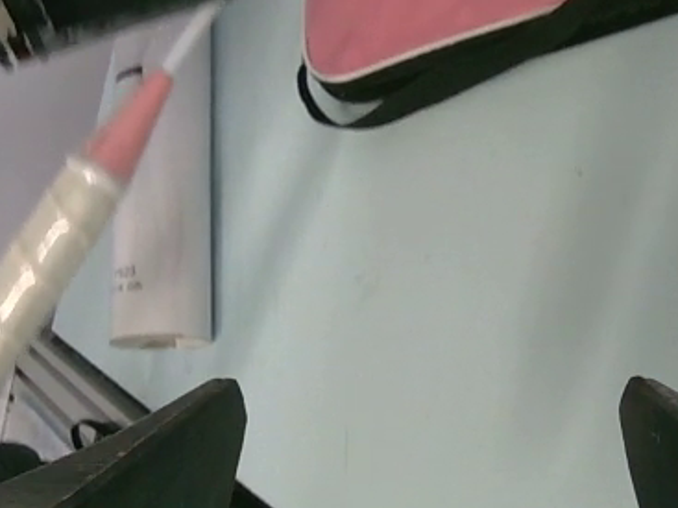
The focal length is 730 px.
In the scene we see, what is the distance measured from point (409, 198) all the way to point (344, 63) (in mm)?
86

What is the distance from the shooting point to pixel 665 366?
27.5cm

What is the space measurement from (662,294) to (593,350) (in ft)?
0.126

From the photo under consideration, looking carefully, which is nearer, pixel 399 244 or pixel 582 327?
pixel 582 327

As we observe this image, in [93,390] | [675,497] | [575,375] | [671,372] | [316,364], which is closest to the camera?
[675,497]

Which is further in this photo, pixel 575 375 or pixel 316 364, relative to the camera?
pixel 316 364

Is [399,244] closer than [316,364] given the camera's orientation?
Yes

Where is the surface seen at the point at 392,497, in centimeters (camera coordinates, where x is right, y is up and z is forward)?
(2.8, -12.9, 37.4)

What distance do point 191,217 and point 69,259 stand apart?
21.7 cm

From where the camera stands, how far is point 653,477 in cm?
12.1

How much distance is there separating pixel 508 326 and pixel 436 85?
131mm

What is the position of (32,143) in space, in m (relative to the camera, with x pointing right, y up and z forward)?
(-0.289, 0.104, 0.742)

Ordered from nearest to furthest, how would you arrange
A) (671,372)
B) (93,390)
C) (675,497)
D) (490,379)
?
(675,497)
(671,372)
(490,379)
(93,390)

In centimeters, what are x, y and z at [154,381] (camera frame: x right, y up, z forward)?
(-14.1, -9.9, 57.5)

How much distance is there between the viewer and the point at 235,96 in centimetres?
54.1

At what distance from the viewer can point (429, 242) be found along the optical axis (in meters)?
0.381

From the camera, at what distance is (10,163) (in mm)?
734

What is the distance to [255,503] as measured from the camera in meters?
0.461

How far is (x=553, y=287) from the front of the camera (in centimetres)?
32.0

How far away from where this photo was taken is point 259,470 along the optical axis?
0.463 metres

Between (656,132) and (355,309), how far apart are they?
192mm

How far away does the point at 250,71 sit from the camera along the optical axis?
53.0cm

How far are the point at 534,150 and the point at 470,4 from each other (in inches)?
3.33
